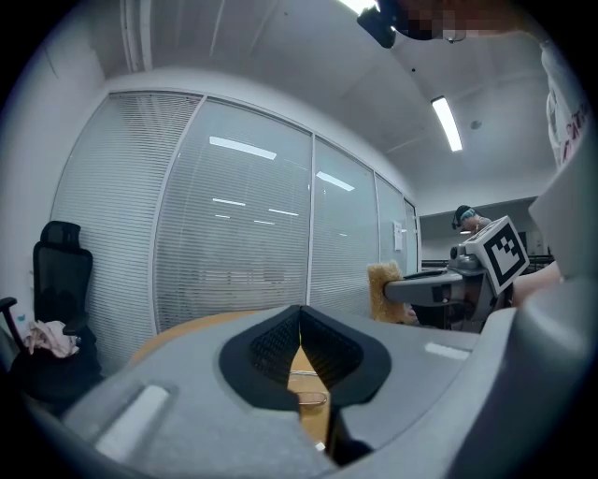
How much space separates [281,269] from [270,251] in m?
0.164

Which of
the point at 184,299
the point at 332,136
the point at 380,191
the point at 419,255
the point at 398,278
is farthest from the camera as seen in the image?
the point at 419,255

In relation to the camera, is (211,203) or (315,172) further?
(315,172)

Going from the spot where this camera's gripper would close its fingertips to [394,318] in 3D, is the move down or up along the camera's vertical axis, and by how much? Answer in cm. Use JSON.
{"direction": "down", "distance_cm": 5.9}

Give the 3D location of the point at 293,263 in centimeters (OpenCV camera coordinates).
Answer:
(-3.8, 20.4, 107.5)

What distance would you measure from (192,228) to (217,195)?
26.6 centimetres

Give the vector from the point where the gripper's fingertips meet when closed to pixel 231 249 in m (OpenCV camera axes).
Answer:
(-0.448, 0.028, 0.757)

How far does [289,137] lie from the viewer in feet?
3.852

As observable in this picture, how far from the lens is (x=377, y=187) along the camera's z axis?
185.9 centimetres

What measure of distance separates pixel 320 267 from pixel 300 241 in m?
0.284

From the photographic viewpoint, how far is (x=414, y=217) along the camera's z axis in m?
2.856

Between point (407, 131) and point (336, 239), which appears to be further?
point (407, 131)

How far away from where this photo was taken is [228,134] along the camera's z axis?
0.901 m

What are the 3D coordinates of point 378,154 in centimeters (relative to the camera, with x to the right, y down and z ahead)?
(142.6, -146.3, 210.6)

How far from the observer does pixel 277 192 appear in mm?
1068

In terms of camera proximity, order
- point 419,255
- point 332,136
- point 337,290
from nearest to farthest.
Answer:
1. point 337,290
2. point 332,136
3. point 419,255

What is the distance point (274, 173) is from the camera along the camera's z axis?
106.6 cm

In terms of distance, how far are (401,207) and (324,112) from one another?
6.922ft

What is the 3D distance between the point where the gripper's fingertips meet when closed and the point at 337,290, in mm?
1289

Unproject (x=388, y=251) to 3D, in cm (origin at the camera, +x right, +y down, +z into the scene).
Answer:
(129.3, 20.7, 183.5)

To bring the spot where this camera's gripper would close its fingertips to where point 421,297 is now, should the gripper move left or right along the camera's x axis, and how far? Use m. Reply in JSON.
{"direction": "right", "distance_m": 0.130}

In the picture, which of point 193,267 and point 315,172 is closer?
point 193,267

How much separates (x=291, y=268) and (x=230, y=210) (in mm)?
606

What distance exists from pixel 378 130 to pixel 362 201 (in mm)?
1940

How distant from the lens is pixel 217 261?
81.8 centimetres

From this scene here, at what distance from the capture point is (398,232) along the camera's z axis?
2.111 metres

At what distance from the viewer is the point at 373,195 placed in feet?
5.796
